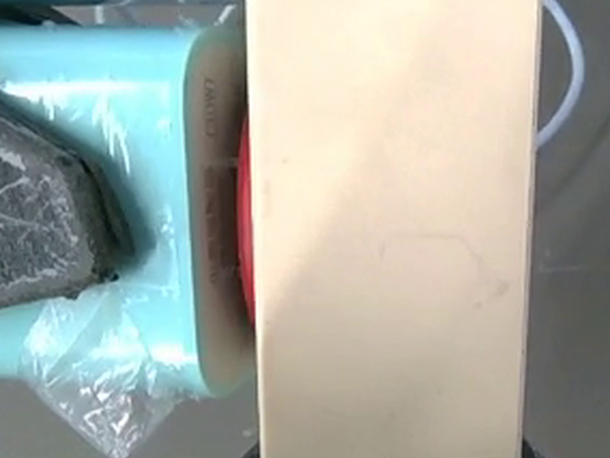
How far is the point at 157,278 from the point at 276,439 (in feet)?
0.07

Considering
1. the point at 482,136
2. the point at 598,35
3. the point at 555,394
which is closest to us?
the point at 482,136

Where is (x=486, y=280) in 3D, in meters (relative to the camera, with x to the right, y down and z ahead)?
(0.019, 0.005, 0.087)

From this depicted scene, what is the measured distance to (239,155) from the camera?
0.10 metres

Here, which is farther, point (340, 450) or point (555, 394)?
point (555, 394)

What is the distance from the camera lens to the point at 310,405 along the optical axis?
90 millimetres

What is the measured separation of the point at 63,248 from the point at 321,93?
30mm

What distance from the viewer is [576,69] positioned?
0.25 m

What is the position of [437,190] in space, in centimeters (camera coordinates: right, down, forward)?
(1.4, -0.4, 8.7)

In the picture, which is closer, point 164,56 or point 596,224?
point 164,56

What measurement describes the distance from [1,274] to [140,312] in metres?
0.01

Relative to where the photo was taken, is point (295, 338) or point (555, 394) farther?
point (555, 394)

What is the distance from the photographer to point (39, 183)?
88mm

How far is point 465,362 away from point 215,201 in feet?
0.11

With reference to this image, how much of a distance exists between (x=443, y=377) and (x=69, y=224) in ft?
0.14

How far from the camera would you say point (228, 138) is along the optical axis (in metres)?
0.10

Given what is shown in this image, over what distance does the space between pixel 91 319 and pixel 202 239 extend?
0.67 inches

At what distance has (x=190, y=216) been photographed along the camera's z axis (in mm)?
93

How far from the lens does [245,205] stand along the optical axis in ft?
0.32

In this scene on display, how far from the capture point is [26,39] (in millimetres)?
98

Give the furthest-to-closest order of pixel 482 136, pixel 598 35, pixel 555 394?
pixel 598 35
pixel 555 394
pixel 482 136

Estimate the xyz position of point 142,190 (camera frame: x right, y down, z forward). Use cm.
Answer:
(-1.7, -0.4, 9.4)

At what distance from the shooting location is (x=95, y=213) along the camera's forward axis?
3.54 inches
